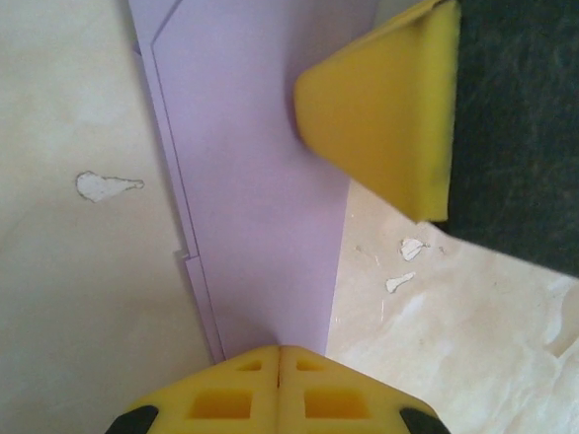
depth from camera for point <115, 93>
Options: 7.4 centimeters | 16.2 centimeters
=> 7.4 centimeters
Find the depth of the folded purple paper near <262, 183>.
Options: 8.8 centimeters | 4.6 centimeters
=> 8.8 centimeters
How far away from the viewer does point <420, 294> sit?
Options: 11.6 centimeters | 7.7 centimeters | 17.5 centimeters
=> 11.6 centimeters
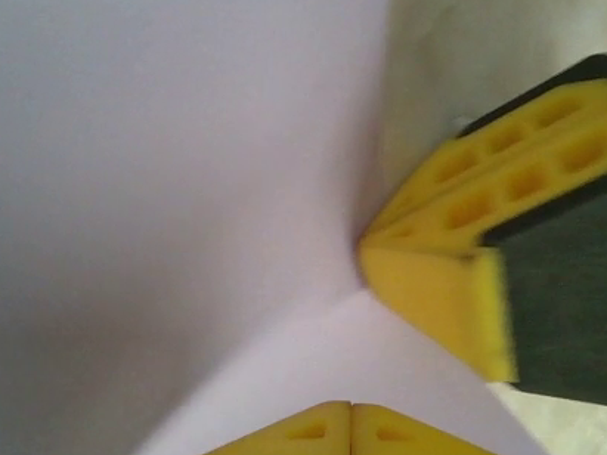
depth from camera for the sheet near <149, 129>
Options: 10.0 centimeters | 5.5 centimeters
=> 10.0 centimeters
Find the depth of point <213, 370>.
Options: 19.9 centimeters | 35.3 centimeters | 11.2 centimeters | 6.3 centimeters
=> 11.2 centimeters
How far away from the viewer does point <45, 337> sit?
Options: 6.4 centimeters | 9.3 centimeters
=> 9.3 centimeters
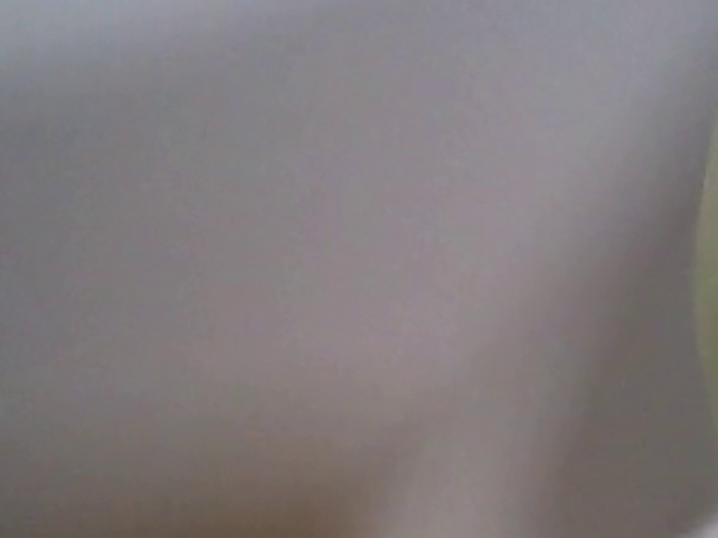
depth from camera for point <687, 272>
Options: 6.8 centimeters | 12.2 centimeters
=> 12.2 centimeters
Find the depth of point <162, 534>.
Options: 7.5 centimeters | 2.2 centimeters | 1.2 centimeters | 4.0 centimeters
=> 7.5 centimeters
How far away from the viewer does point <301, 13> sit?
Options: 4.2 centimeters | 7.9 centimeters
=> 7.9 centimeters
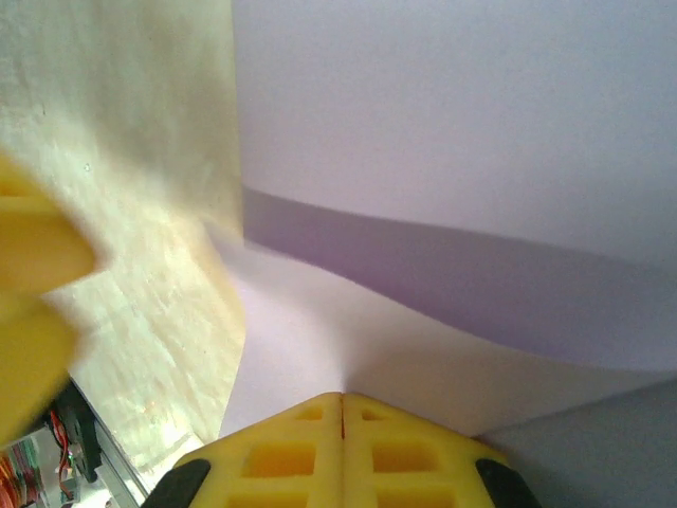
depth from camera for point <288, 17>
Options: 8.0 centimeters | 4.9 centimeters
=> 8.0 centimeters
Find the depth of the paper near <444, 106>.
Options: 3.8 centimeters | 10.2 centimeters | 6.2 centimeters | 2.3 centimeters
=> 6.2 centimeters
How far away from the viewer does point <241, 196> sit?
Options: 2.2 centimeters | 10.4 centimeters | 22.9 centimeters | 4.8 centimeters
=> 10.4 centimeters
